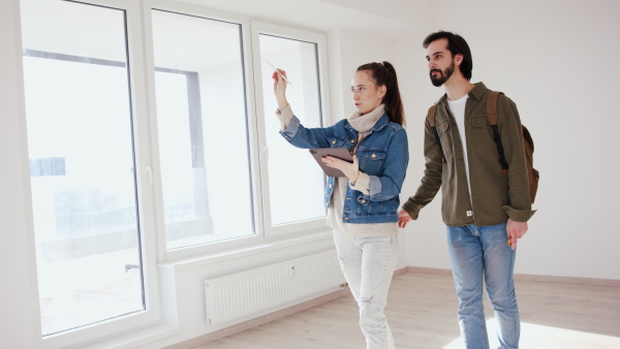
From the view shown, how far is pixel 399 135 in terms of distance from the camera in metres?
2.18

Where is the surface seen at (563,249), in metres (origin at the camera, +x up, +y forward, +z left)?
(-0.63, 4.59, -2.12)

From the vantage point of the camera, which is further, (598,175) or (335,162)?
(598,175)

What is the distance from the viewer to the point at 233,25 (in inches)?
163

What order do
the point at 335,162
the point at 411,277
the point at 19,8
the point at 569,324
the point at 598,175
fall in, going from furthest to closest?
1. the point at 411,277
2. the point at 598,175
3. the point at 569,324
4. the point at 19,8
5. the point at 335,162

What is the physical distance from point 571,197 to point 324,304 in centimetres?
221

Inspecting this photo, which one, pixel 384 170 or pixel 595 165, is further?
pixel 595 165

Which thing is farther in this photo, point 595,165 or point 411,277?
point 411,277

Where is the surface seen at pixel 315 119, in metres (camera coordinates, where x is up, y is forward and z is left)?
(0.49, 4.86, -0.05)

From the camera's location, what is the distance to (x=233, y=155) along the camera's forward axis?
13.4ft

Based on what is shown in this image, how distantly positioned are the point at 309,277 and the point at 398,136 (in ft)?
7.49

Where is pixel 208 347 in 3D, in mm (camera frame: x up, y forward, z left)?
(-1089, 3447, 641)

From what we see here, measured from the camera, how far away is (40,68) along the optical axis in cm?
297

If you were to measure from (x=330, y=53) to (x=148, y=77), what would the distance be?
1.94 metres

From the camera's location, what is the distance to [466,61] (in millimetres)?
2223

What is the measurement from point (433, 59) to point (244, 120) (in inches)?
86.9

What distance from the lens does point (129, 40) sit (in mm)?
3402

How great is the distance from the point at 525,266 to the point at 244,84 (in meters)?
2.88

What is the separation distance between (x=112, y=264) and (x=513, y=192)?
236cm

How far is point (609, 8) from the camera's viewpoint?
431 cm

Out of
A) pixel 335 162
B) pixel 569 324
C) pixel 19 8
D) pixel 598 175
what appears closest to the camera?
pixel 335 162

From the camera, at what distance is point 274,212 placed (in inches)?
172

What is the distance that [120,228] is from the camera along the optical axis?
11.0 ft
